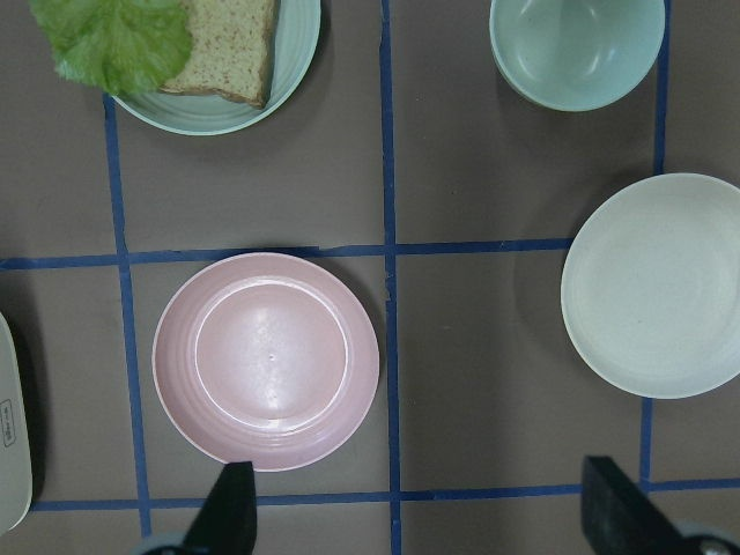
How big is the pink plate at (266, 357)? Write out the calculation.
Actual size ~ 20.7 cm
Opposite edges: (153, 361), (378, 361)
Size in pixels = 378 - 153 = 225 px
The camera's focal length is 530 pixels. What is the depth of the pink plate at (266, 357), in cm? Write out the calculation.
Depth = focal length * actual size / size in pixels = 530 * 20.7 / 225 = 48.8 cm
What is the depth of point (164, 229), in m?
0.483
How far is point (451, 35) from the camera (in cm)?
46.3
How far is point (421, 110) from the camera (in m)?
0.471
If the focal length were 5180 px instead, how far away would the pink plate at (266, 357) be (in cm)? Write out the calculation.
Depth = focal length * actual size / size in pixels = 5180 * 20.7 / 225 = 476.6 cm
